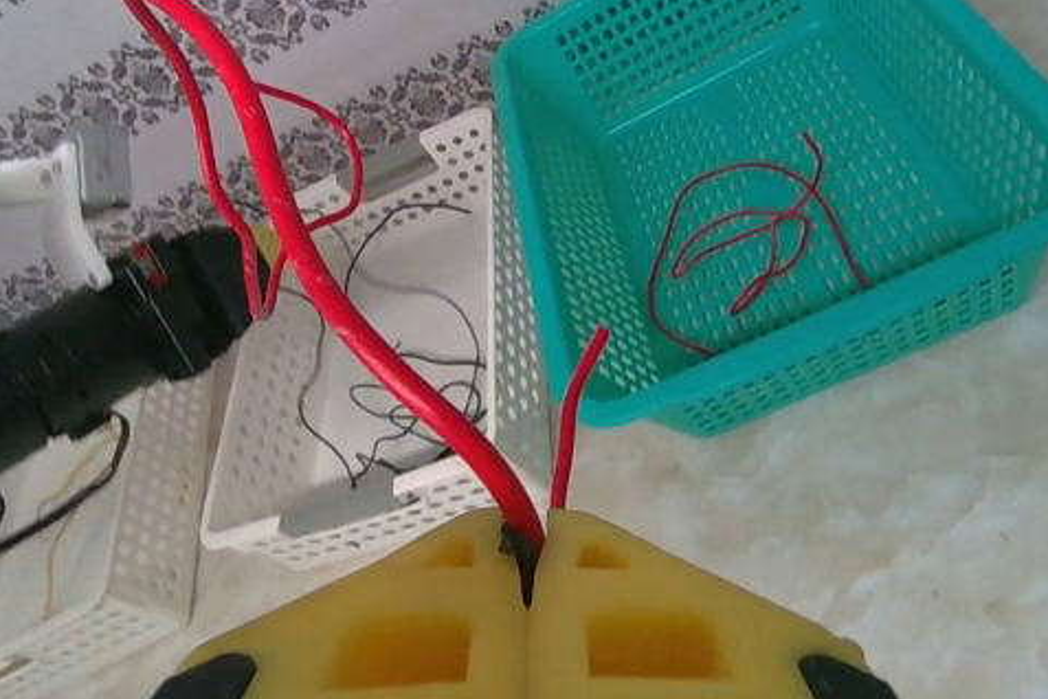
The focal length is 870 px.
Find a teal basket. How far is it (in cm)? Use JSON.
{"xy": [785, 20], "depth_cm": 63.2}
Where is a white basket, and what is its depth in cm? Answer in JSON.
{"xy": [288, 526], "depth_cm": 48.9}
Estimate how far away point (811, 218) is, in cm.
52.8
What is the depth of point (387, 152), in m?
0.669
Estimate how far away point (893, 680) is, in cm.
36.7
